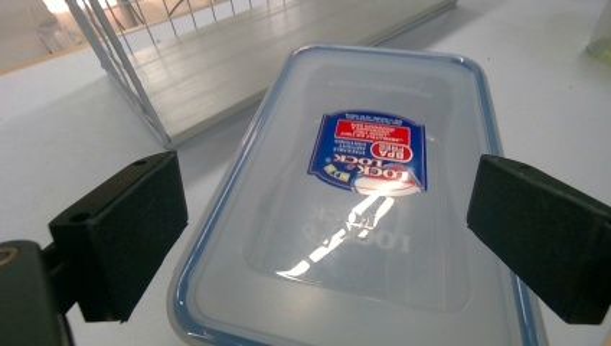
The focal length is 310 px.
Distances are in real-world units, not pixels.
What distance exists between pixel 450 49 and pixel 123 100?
1.102 ft

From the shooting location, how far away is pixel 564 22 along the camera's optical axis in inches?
14.27

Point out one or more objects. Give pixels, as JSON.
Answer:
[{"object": "box", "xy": [346, 216]}]

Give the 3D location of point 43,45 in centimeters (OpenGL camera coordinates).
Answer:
(-107.6, 52.6, -127.7)

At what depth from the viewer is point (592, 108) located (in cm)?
26.6

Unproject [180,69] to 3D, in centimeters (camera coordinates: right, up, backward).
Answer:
(-12.0, 9.9, -30.0)

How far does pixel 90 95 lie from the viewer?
11.82 inches

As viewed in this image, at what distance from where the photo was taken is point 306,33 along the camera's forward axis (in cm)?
33.6

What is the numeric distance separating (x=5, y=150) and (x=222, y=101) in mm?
181

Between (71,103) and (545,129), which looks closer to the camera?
(545,129)

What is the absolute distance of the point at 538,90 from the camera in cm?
28.4

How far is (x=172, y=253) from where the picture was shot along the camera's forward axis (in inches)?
7.57

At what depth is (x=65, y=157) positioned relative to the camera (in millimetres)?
248

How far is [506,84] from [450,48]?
0.243 ft

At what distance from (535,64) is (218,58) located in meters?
0.317

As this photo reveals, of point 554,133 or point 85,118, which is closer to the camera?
point 554,133

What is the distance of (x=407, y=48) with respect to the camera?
33.6 cm

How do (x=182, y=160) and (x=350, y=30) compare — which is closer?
(x=182, y=160)
